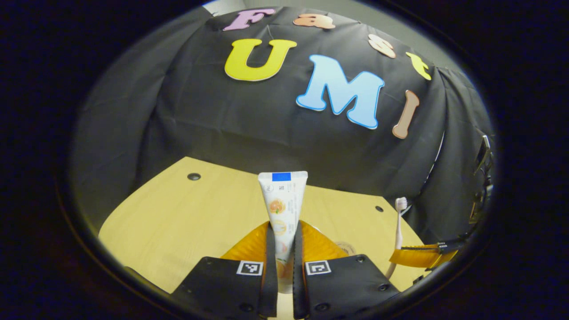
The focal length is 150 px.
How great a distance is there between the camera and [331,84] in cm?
51.9

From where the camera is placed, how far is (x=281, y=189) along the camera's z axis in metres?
0.10

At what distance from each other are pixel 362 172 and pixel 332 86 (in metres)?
0.52

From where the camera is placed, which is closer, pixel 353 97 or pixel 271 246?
pixel 271 246

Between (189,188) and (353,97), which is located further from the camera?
(353,97)

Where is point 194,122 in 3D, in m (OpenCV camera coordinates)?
(-0.442, -0.228, 0.583)

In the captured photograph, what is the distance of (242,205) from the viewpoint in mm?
445

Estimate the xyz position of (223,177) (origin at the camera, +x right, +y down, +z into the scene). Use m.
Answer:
(-0.259, 0.071, 0.575)

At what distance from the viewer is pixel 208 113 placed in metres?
0.57

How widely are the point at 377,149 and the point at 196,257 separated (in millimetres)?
882

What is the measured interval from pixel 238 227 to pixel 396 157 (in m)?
0.89

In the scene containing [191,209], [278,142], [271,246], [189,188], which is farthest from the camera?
[278,142]

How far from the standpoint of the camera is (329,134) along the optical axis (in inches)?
24.29

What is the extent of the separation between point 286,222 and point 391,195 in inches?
40.89

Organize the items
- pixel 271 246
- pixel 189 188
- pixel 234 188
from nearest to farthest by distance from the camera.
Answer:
pixel 271 246
pixel 189 188
pixel 234 188

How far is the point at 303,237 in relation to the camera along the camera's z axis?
0.11 meters

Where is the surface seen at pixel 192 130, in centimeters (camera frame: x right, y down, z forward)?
(-46.1, -18.4, 59.8)

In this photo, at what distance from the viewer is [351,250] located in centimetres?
33.3

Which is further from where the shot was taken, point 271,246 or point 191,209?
point 191,209

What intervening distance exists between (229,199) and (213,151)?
0.32m

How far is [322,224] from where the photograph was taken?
17.44 inches

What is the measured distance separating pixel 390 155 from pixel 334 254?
2.696 feet

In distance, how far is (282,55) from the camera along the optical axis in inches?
18.33
